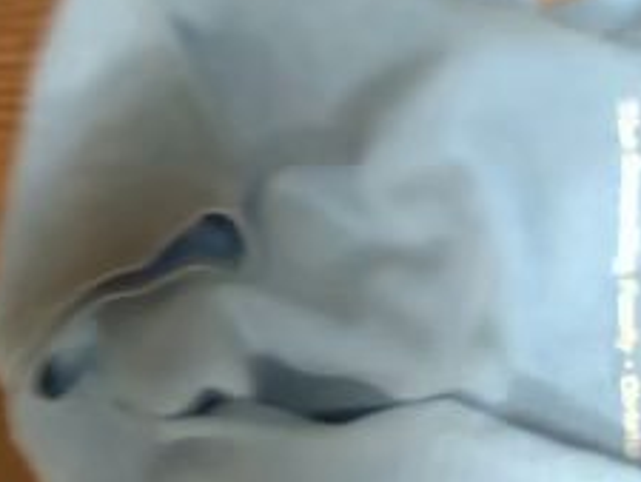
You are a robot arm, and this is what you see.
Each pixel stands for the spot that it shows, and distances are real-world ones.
How far is it from point (425, 309) over to point (525, 352)?

I get 4.2 centimeters.

Camera-to-point (465, 178) range?

26.2 centimeters or so.

Find the distance between point (525, 352) and the camera.

Around 28.5 centimeters.

